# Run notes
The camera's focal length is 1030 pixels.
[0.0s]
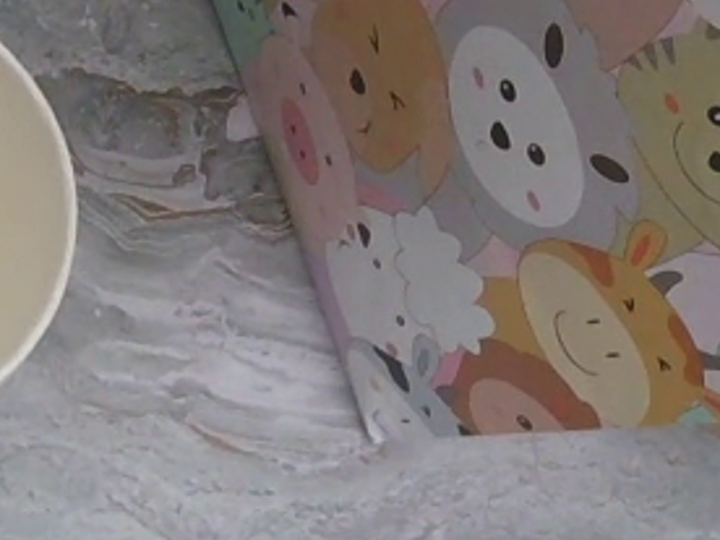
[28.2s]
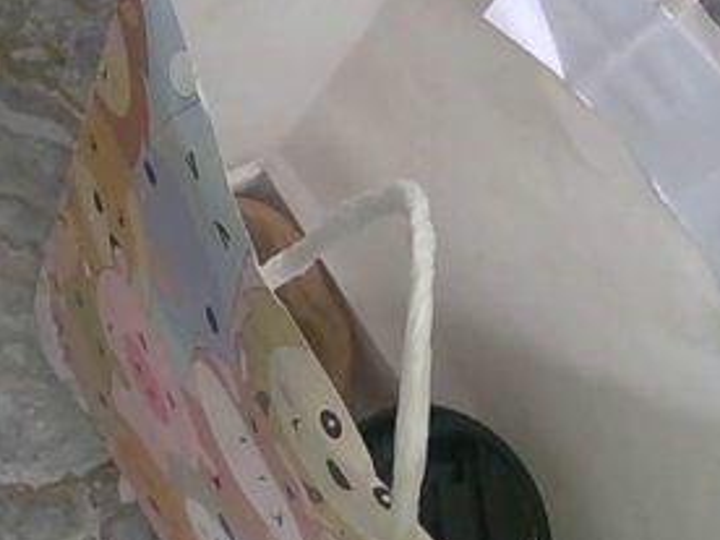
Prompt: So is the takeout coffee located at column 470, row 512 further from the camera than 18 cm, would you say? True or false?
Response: True.

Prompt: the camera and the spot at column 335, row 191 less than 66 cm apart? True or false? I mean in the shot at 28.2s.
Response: True.

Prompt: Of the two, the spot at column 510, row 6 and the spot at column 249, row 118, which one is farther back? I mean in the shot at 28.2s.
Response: The spot at column 249, row 118.

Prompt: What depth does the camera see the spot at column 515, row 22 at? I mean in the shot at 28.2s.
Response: 28.4 cm.

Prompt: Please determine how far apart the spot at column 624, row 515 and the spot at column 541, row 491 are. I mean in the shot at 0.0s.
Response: 4.6 cm.

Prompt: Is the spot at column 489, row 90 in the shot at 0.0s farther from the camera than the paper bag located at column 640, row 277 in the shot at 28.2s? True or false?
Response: False.

